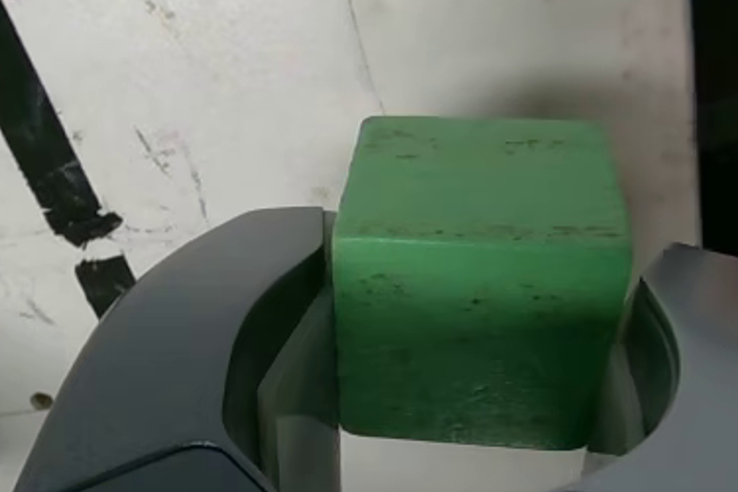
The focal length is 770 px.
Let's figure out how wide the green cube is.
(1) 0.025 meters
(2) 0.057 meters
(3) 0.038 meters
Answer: (3) 0.038 meters
